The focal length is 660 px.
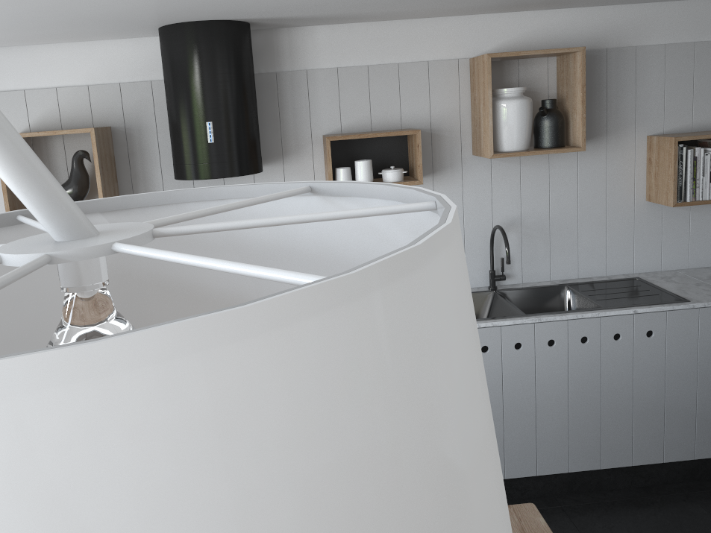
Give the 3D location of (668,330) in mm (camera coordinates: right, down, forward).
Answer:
(1425, 289, 3104)

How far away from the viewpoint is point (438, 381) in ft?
0.82

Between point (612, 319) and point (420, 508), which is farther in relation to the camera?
point (612, 319)

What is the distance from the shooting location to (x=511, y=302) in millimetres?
3467

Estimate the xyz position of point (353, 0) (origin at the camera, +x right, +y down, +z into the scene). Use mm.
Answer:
(-11, -1038, 2515)

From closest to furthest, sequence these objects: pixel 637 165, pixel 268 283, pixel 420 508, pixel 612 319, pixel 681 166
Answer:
pixel 420 508, pixel 268 283, pixel 612 319, pixel 681 166, pixel 637 165

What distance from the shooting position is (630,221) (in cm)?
357

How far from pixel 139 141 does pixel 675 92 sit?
275cm

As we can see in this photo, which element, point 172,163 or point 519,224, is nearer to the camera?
point 172,163

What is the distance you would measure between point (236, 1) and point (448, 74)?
51.5 inches

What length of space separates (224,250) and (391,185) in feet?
0.61

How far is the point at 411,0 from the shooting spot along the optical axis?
2.63 meters

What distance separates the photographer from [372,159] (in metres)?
3.34

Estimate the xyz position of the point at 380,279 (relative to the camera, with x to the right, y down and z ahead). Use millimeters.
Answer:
(9, 4, 223)

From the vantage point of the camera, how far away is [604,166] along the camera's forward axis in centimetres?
349

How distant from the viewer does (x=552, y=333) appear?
3.05 metres

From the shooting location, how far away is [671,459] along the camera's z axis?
3.26 meters

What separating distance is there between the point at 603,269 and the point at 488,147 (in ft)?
3.40

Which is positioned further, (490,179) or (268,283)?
(490,179)

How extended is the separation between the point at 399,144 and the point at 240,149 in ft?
2.84

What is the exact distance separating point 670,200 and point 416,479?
3.48 meters

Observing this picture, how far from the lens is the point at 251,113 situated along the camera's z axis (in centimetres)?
293

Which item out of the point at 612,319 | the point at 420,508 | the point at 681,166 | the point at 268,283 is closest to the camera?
the point at 420,508
